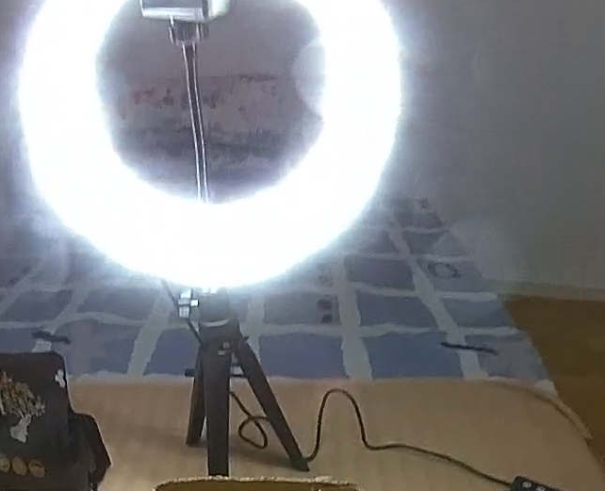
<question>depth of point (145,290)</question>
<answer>37.1 in</answer>
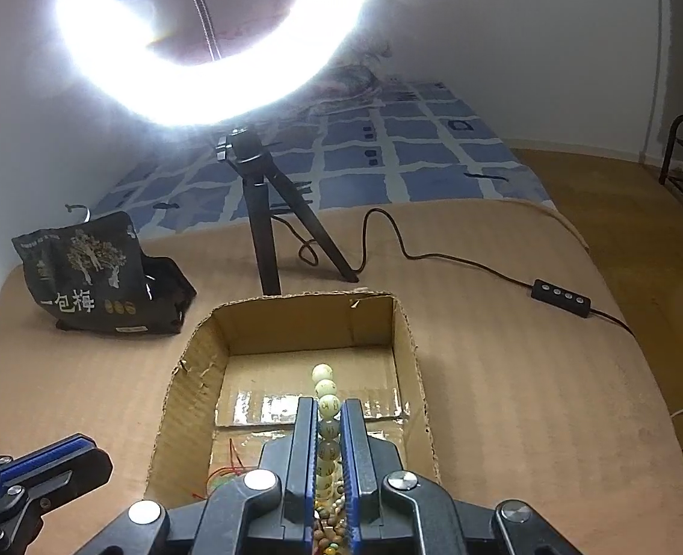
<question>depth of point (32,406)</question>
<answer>12.1 in</answer>
